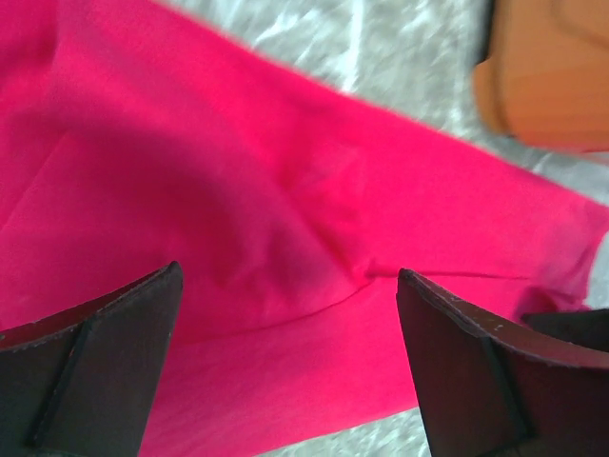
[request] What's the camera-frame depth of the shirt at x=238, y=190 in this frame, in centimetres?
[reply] 18.7 centimetres
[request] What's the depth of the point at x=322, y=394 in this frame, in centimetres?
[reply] 25.3 centimetres
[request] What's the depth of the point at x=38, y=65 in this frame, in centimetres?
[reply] 13.2 centimetres
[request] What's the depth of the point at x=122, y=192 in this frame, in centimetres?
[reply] 16.2 centimetres
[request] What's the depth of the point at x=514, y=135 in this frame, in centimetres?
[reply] 29.8 centimetres
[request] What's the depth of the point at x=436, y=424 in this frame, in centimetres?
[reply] 10.5 centimetres
